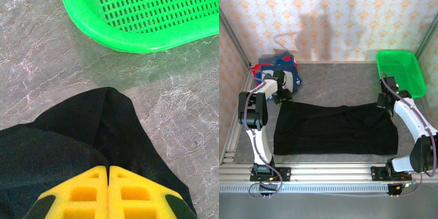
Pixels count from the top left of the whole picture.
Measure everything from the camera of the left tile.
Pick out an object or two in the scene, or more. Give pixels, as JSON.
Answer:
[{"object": "black t-shirt", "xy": [30, 160]}]

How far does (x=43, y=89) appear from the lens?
22.9cm

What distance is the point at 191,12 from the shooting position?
0.797ft

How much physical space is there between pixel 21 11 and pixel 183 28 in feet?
0.684

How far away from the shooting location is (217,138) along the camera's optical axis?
23.9 centimetres

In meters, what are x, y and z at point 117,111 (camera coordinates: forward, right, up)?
(0.225, 0.010, -0.002)

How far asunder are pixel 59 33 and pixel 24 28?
4.7 cm

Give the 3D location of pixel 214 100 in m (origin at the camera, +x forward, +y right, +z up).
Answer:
(0.242, 0.143, 0.011)

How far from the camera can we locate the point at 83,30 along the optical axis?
0.470 feet

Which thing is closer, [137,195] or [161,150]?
[137,195]

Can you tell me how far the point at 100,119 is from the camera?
22.1 cm

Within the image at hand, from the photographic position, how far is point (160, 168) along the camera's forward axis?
0.731 ft

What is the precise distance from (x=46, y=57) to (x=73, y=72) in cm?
4.0

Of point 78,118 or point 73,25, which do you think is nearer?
point 78,118

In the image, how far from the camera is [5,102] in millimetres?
225

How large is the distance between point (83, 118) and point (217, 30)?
0.524ft

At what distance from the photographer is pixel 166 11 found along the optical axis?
240 millimetres

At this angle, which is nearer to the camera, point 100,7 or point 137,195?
point 137,195
